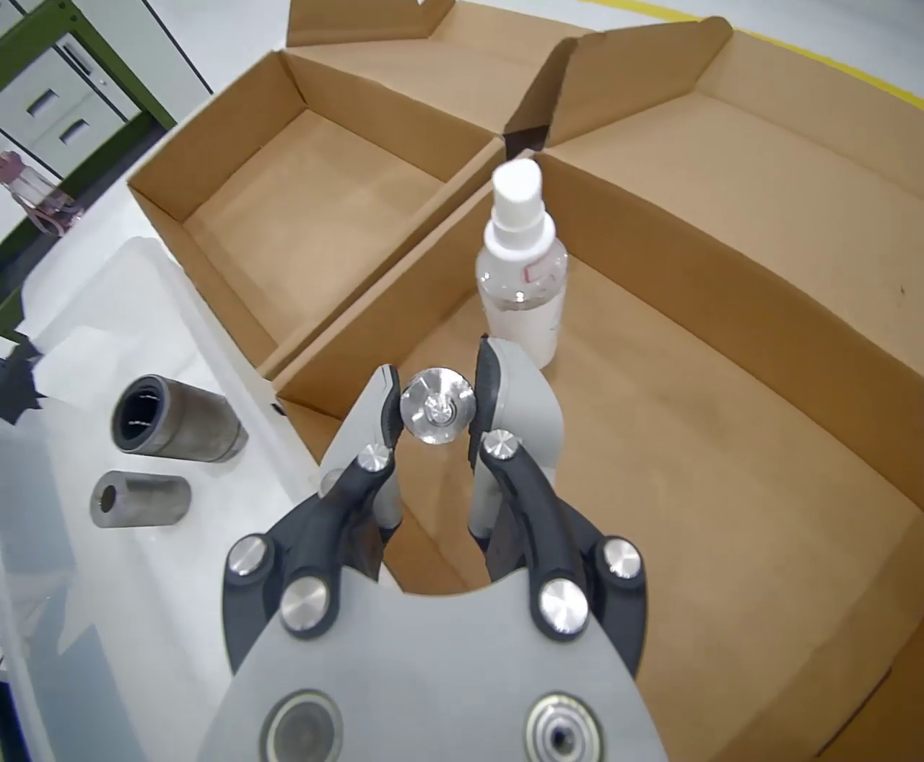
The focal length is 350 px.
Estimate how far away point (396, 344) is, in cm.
23.4
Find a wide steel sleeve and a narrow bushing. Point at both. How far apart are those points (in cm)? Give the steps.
Wide steel sleeve: pixel (170, 424), depth: about 20.9 cm
Narrow bushing: pixel (139, 497), depth: about 22.6 cm
Offset in the image plane: about 6.7 cm
Depth offset = 22.6 - 20.9 = 1.7 cm
Total distance = sqrt(offset in the image plane^2 + depth offset^2) = sqrt(6.7^2 + 1.7^2) = 6.9 cm
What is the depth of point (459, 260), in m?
0.220
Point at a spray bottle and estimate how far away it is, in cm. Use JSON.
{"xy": [520, 280], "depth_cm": 13.1}
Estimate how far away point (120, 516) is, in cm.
21.8
